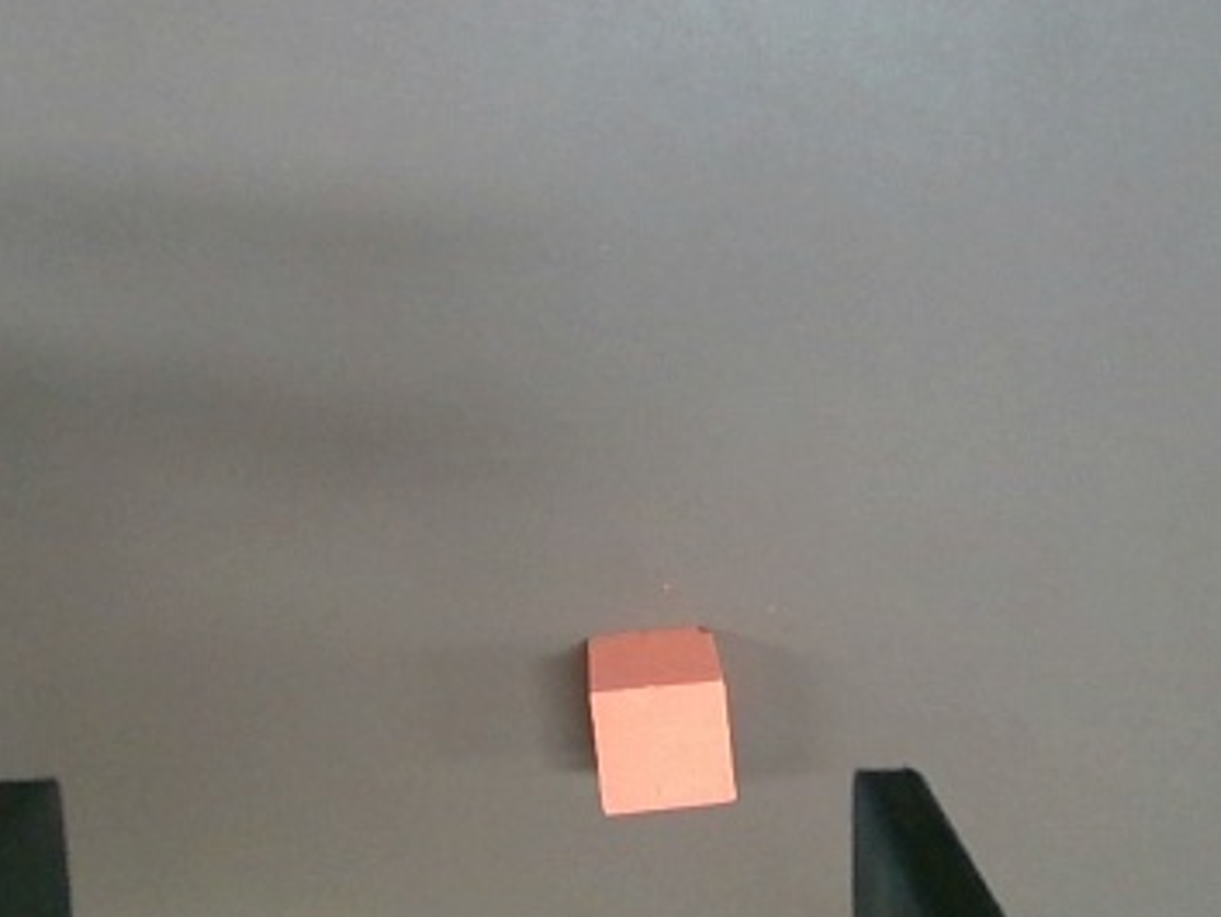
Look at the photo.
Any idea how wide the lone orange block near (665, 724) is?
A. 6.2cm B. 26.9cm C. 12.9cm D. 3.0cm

A. 6.2cm

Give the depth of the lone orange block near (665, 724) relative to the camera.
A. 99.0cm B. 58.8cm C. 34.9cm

B. 58.8cm

